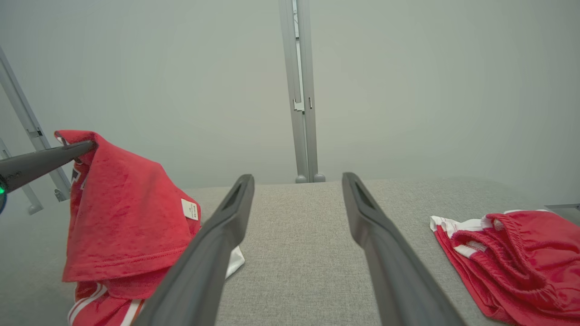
Compute the norm of the vector from the point at (343, 265) to the point at (407, 67). (Unit: inches)
As the crow flies, the point at (343, 265) to the point at (407, 67) is 23.8in.
Compute the norm of the vector from the point at (280, 245) to the point at (530, 146). (Unit: inches)
As the crow flies, the point at (280, 245) to the point at (530, 146) is 34.7in.
Compute the norm of the vector from the point at (415, 237) to the point at (194, 89). (Unit: inches)
As the crow flies, the point at (415, 237) to the point at (194, 89) is 27.9in.
The point at (343, 265) is how far from the camera (inches)?
The camera is separated from the point at (343, 265) by 10.4in.
